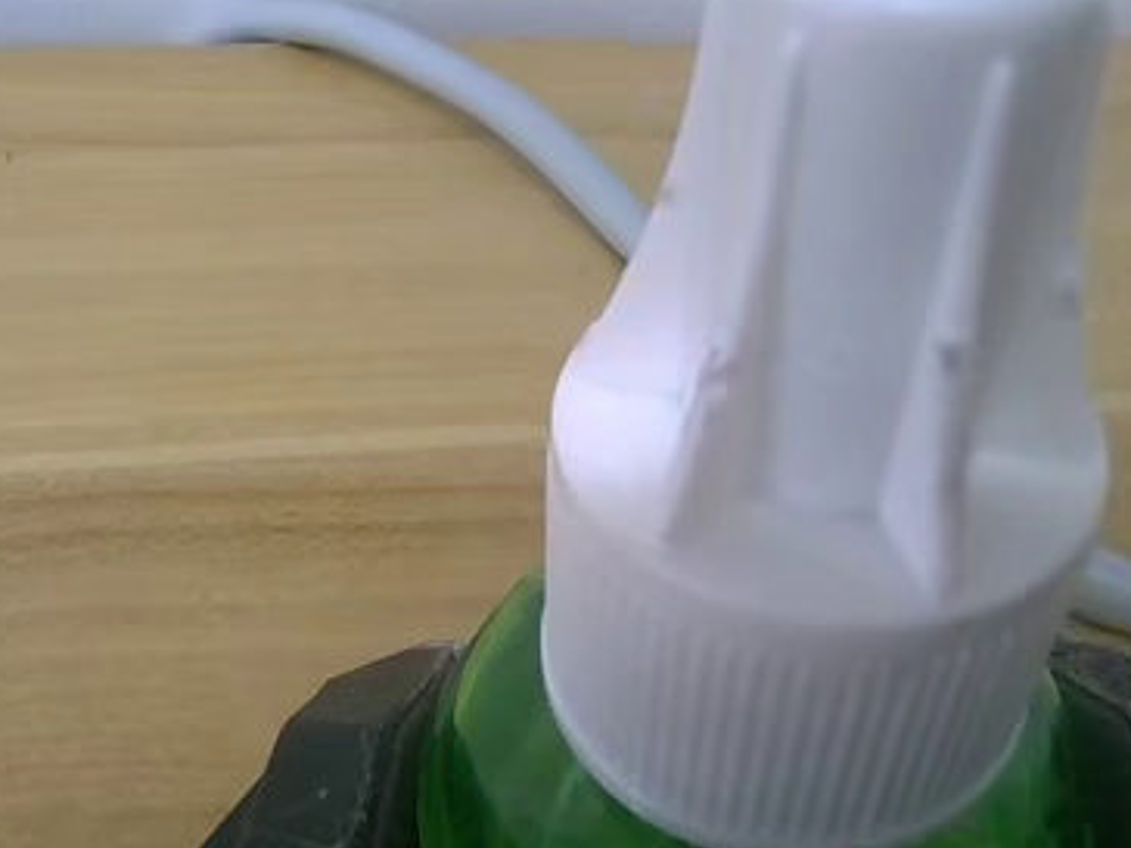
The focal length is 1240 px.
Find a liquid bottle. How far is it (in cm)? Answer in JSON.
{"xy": [756, 846], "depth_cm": 6.3}
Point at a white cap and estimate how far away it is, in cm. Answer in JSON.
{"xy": [824, 495], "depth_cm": 5.8}
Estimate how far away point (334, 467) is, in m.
0.135
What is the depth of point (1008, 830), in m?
0.071
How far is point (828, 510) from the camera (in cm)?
5.8
